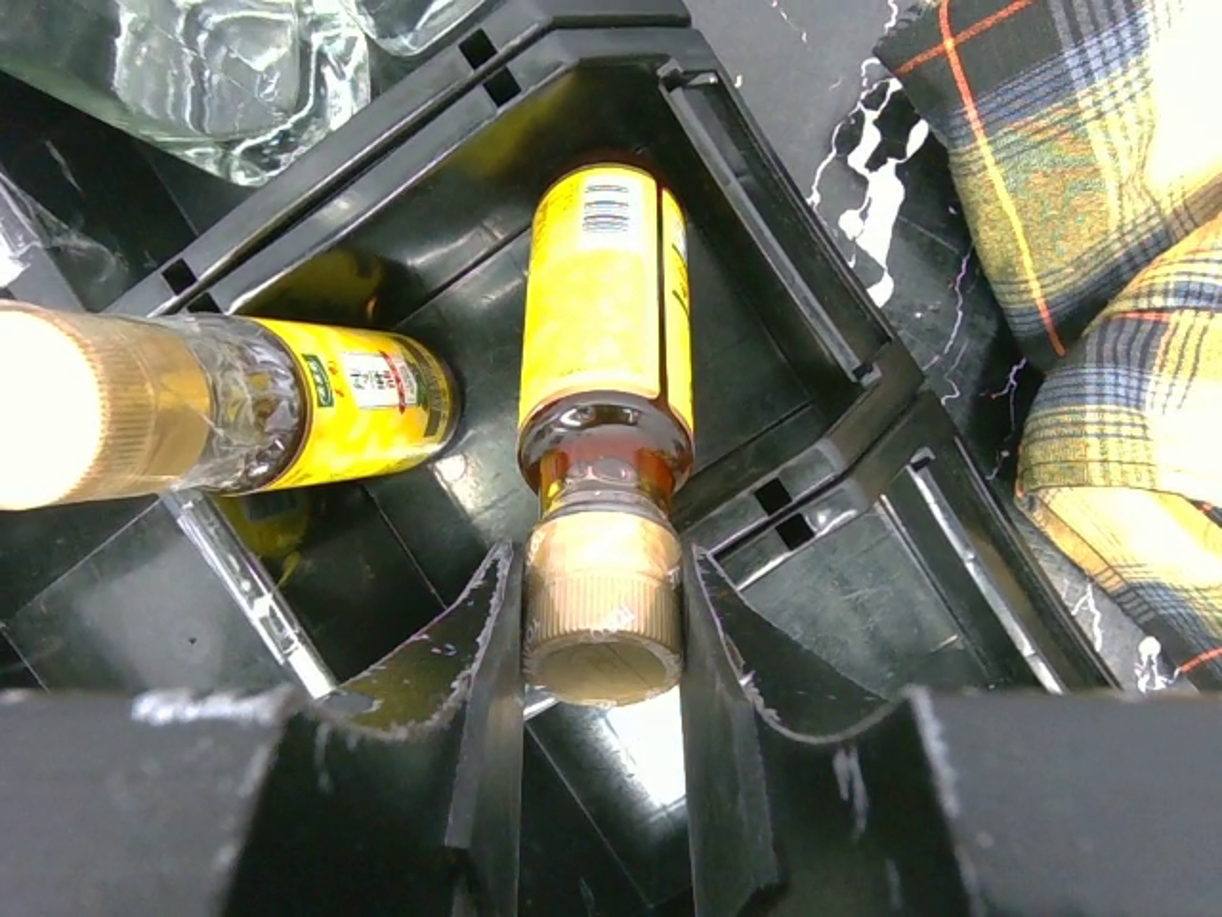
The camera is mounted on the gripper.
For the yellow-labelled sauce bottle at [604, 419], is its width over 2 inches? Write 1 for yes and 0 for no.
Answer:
0
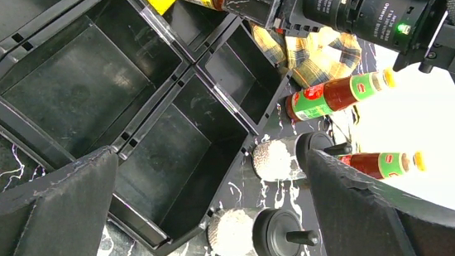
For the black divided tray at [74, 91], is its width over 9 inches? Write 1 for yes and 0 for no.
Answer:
0
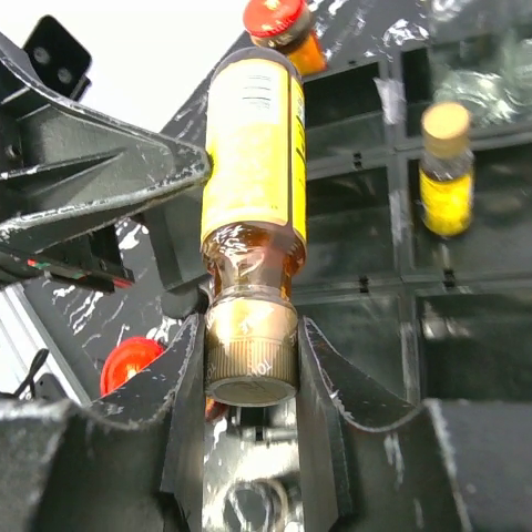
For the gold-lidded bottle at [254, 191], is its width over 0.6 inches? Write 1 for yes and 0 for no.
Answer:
1
